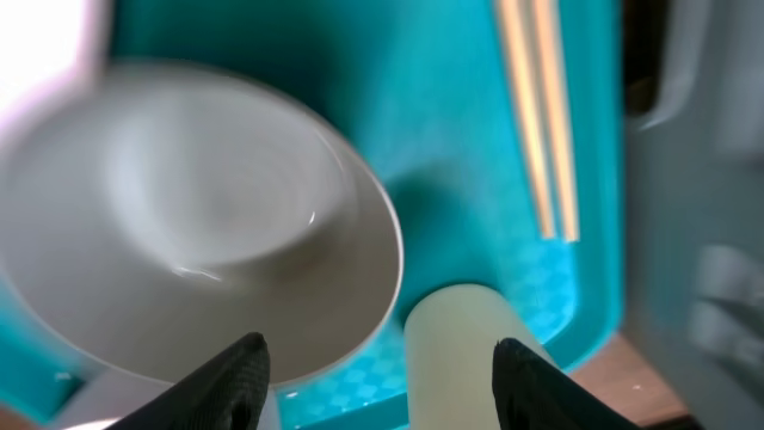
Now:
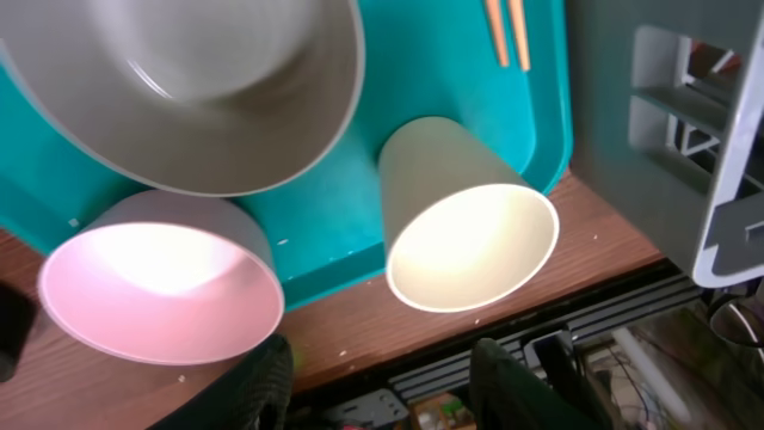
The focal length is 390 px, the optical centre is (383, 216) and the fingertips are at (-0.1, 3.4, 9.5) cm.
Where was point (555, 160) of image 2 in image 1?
[599, 326]
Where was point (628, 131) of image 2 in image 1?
[691, 329]
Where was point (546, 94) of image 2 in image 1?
[591, 264]
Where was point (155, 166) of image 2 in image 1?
[155, 354]
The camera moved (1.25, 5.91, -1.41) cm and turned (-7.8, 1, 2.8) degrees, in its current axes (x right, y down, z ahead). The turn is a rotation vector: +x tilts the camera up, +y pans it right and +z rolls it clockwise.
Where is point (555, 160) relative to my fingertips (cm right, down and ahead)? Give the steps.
Same point in image 1: (599, 326)
Lens distortion: small
With the camera's turn undone = (599, 326) rotated by (7.8, -1, -2.8) degrees = (588, 260)
Parallax in y = 260 - 160 = 100 px
Pixels from centre = 260 - 216 = 44 px
Depth = (focal length * move down - pixels from centre * move ahead) / parallax = (390 * 5.91 - 44 * (-1.41)) / 100 = (2304.9 - (-62.04)) / 100 = 2366.94 / 100 = 23.7 cm
Right of the camera = (x - centre x) * depth / focal length = (555 - 383) * 23.7 / 390 = 10.5 cm
Down from the camera = (y - centre y) * depth / focal length = (160 - 216) * 23.7 / 390 = -3.4 cm
Offset = (right, down, depth) - fingertips = (10.5, -3.4, 23.7) - (-0.1, 3.4, 9.5) = (10.6, -6.8, 14.2) cm
Would the fingertips close on that exact spot? no
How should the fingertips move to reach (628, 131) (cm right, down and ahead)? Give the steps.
Same point in image 1: (691, 329)
Lens distortion: small
With the camera's turn undone = (691, 329) rotated by (7.8, -1, -2.8) degrees = (676, 258)
Parallax in y = 258 - 131 = 127 px
Pixels from centre = 258 - 216 = 42 px
Depth = (focal length * move down - pixels from centre * move ahead) / parallax = (390 * 5.91 - 42 * (-1.41)) / 127 = (2304.9 - (-59.22)) / 127 = 2364.12 / 127 = 18.6 cm
Right of the camera ≈ 11.9 cm
Down from the camera ≈ -4.1 cm
Offset = (right, down, depth) - fingertips = (11.9, -4.1, 18.6) - (-0.1, 3.4, 9.5) = (12.0, -7.5, 9.1) cm
Would the fingertips close on that exact spot? no
